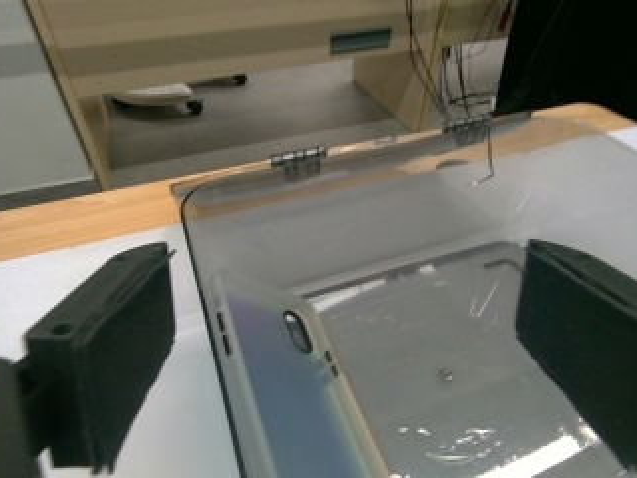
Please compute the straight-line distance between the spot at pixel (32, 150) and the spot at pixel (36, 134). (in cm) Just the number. 5.3
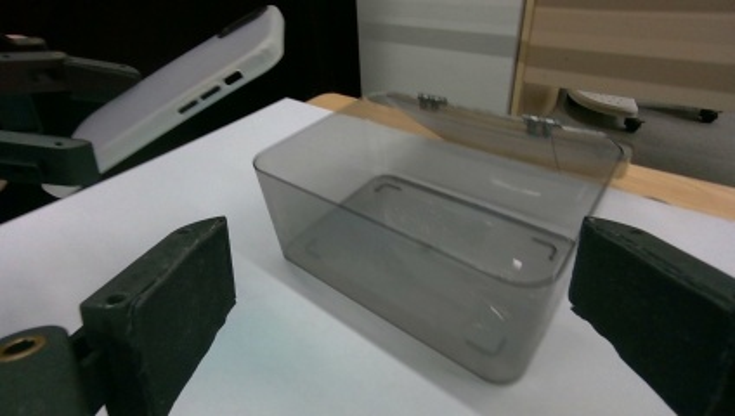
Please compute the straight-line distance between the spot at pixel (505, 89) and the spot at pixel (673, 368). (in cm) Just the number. 152.4
